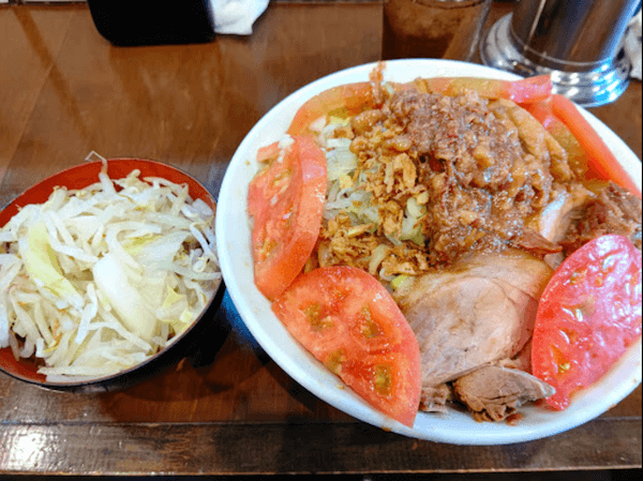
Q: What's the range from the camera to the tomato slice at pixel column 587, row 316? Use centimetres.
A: Approx. 22.5 centimetres.
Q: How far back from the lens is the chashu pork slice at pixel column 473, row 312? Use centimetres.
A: Approx. 23.7 centimetres.
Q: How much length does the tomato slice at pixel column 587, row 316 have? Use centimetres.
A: Approx. 8.1 centimetres.
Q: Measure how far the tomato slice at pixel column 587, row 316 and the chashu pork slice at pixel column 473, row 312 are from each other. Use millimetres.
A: Approx. 49 millimetres.
